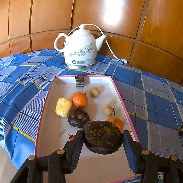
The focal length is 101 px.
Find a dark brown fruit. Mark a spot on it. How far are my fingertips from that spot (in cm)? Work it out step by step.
Where the fingertips would meet: at (102, 132), depth ~ 13.1 cm
Dark brown fruit: at (103, 136), depth ~ 10.5 cm
Forward = object depth - fingertip depth = 10.5 - 13.1 = -2.6 cm
Right of the fingertips ~ 0.1 cm
Down from the fingertips ~ -0.1 cm
Total distance = sqrt(forward**2 + right**2 + down**2) = sqrt((-2.6)**2 + 0.1**2 + (-0.1)**2) = 2.6 cm
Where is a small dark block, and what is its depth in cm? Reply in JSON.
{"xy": [79, 81], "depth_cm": 28.8}
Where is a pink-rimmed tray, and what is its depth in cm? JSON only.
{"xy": [122, 105], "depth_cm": 24.1}
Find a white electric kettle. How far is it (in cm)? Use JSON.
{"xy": [79, 48], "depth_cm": 34.4}
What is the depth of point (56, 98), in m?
0.261
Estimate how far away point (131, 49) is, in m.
0.484
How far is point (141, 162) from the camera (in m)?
0.066
